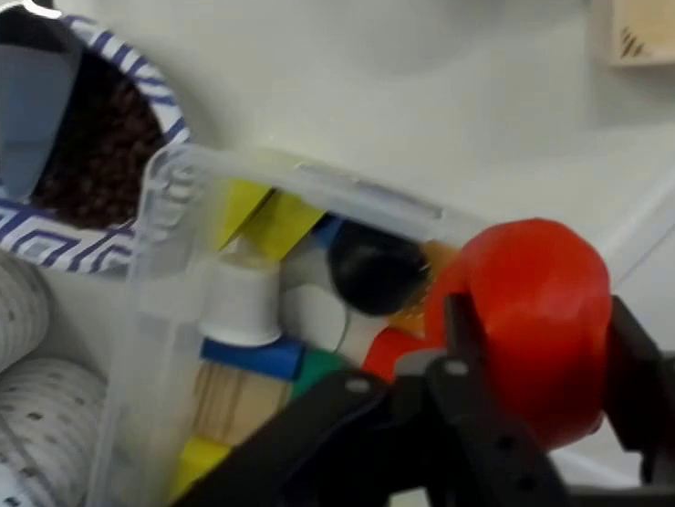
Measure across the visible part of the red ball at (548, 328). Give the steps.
Actual size ~ 4.7 cm
Opposite edges: (462, 248), (604, 380)
Size in the image = sqrt((604 - 462)**2 + (380 - 248)**2) = 194 px
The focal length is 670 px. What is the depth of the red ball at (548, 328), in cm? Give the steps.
Distance from the camera = focal length * actual size / size in the image = 670 * 4.7 / 194 = 16.2 cm
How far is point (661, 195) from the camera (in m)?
0.398
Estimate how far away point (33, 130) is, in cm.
36.8
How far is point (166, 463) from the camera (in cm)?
47.0
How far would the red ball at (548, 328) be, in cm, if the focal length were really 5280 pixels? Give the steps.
Distance from the camera = focal length * actual size / size in the image = 5280 * 4.7 / 194 = 127.9 cm
